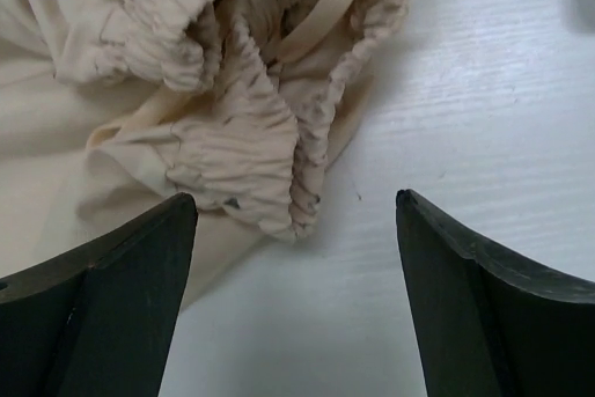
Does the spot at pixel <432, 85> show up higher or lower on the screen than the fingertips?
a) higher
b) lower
a

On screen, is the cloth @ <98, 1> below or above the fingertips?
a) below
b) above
b

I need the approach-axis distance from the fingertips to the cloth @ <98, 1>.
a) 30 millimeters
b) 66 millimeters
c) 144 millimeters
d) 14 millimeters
b

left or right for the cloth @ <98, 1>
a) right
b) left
b

